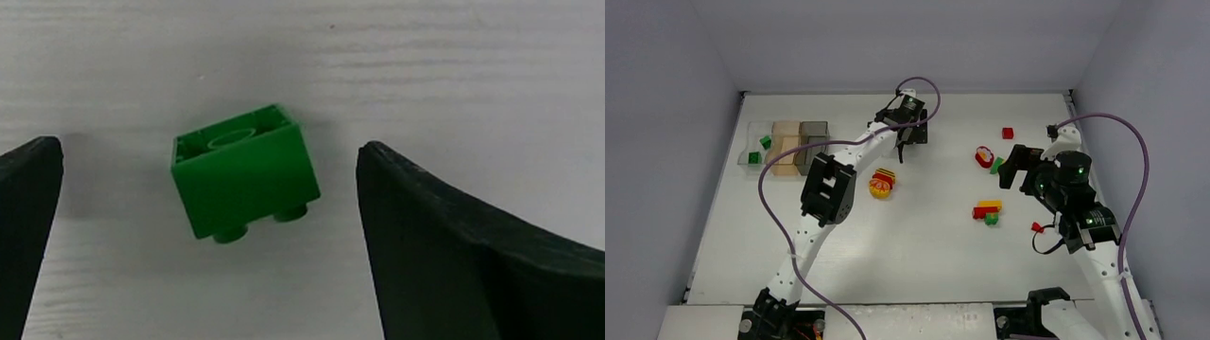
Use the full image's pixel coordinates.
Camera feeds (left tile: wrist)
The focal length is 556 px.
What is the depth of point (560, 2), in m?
0.15
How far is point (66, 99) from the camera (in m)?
0.15
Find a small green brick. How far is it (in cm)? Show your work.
Position in the image: (245, 172)
Opposite edges: (180, 197), (308, 152)
Size in the image = √((308 - 180)² + (197 - 152)²) = 136 px
Real size ≈ 3.1 cm
Distance from the camera = focal length × real size / size in the image = 556 × 3.1 / 136 = 12.7 cm
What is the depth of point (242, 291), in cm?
16.1
